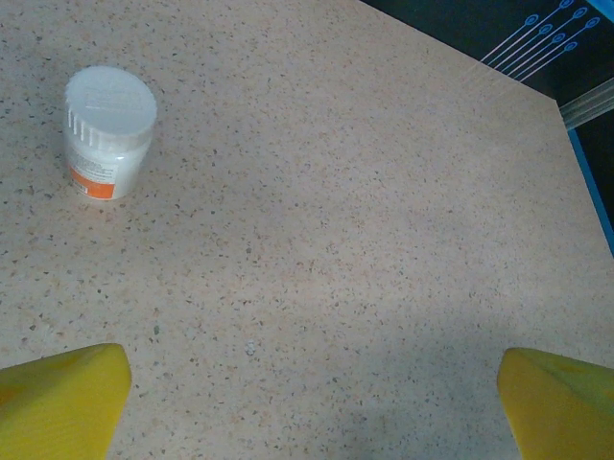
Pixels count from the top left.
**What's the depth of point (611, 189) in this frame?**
Somewhere near 67.8 centimetres.

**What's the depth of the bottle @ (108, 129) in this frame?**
Somewhere near 17.7 centimetres.

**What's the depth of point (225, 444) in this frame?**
Somewhere near 23.2 centimetres.

